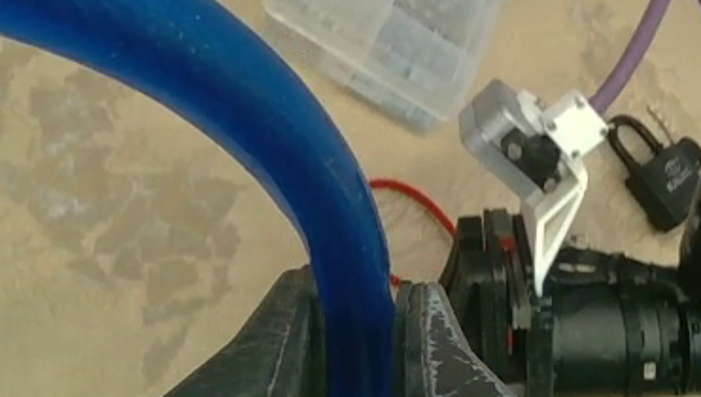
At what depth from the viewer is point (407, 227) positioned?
0.492 meters

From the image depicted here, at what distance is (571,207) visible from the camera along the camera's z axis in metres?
0.308

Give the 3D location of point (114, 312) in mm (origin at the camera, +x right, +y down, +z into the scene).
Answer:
(-113, 55, 407)

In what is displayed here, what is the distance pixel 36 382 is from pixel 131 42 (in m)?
0.334

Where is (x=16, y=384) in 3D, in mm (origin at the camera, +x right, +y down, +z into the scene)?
(-148, 82, 378)

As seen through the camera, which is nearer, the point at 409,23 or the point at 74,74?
the point at 74,74

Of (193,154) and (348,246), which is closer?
(348,246)

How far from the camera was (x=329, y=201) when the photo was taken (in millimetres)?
111

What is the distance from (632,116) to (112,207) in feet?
1.254

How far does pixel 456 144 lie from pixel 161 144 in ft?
0.624

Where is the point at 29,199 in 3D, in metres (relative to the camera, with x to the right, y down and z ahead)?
(-0.156, 0.000, 0.411)

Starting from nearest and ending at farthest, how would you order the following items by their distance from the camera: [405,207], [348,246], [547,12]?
1. [348,246]
2. [405,207]
3. [547,12]

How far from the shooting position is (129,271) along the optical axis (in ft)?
1.367

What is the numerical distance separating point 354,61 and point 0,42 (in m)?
0.191

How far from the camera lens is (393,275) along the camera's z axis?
0.476m

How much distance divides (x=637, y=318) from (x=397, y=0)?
27.0 cm

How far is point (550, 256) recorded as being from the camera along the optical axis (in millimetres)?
312

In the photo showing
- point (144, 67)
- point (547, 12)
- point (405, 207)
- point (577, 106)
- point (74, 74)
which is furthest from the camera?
point (547, 12)

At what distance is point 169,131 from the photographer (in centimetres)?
45.4

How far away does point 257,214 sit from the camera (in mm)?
457

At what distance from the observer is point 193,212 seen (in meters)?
0.442

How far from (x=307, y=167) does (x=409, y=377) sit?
0.030m
